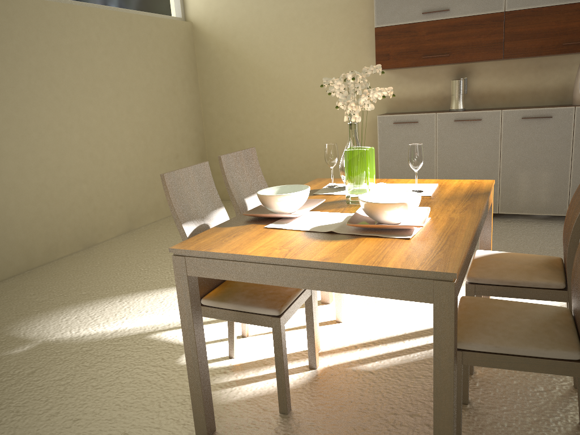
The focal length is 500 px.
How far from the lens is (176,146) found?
5.91 m

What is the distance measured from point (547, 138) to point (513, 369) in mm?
3445

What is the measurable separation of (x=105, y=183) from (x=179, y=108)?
4.81 feet

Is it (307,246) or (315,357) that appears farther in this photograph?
(315,357)

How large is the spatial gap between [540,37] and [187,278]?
3.92m

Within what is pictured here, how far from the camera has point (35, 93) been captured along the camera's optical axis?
422 centimetres

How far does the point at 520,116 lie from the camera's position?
449cm

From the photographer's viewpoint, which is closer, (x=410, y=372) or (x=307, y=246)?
(x=307, y=246)

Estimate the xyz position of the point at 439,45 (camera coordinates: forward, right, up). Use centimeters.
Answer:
(463, 138, 159)

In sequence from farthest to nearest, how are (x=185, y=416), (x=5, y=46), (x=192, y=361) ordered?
1. (x=5, y=46)
2. (x=185, y=416)
3. (x=192, y=361)

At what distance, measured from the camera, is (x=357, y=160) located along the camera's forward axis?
87.7 inches

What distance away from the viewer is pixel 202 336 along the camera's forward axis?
192 cm

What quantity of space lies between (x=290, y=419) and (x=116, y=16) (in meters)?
4.41

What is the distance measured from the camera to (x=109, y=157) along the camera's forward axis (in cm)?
498

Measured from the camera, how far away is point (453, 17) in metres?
4.53

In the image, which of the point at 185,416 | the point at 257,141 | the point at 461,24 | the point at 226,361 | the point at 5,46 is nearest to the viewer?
the point at 185,416

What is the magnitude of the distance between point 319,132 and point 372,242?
163 inches

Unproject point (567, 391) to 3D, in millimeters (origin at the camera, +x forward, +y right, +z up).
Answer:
(2122, 1171, -736)

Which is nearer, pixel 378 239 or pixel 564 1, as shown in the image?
pixel 378 239

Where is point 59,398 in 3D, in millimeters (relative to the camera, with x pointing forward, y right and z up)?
(2339, -1072, -843)

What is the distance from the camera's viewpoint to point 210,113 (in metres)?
6.29

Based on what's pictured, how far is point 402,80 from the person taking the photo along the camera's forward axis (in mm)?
5186

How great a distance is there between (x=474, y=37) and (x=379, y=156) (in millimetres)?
1386
